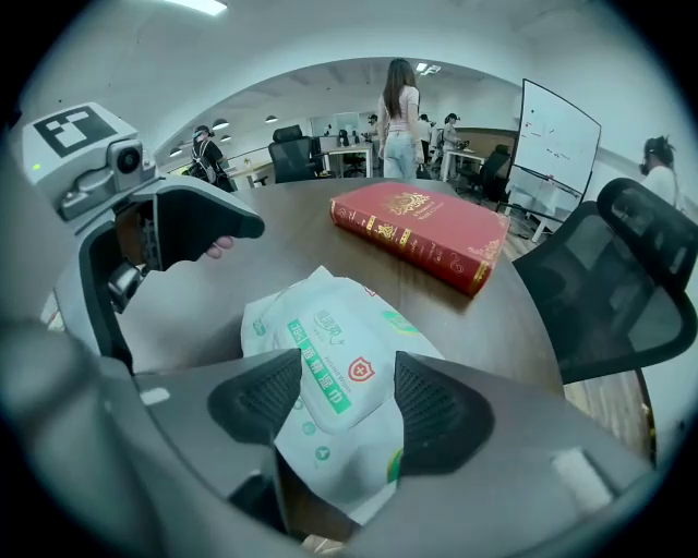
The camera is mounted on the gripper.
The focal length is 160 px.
Q: Out of the point at (279,419) and the point at (425,294), which is closer in?
A: point at (279,419)
Q: Check whether the camera can see a wet wipes pack. Write 1 for yes and 0 for no.
A: 1
Q: the depth at the point at (396,336)? Give it in cm. Just the number.
A: 11.6
